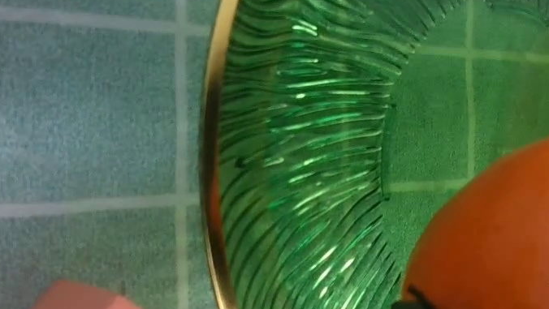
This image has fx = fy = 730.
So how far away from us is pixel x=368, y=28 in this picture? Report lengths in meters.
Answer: 0.22 meters
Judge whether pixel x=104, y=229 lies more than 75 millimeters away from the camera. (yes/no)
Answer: Yes
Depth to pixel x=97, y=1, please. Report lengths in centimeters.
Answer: 17 centimeters
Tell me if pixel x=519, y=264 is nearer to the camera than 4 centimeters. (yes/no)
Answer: No
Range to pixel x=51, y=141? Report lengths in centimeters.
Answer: 17 centimeters
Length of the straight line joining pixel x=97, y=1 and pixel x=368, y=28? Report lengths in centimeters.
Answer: 8 centimeters
